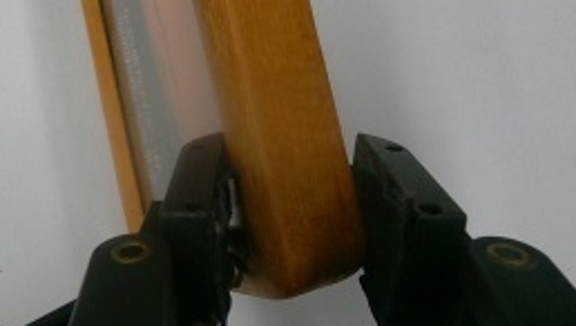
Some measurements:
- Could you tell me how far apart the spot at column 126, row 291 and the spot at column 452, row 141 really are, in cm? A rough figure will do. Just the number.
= 20
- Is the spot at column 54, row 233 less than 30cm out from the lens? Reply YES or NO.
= YES.
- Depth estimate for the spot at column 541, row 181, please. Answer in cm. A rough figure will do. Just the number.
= 25
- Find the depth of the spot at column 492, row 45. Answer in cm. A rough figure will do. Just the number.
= 25
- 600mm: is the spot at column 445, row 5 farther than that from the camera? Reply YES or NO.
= NO.
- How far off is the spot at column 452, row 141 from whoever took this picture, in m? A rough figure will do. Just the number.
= 0.24
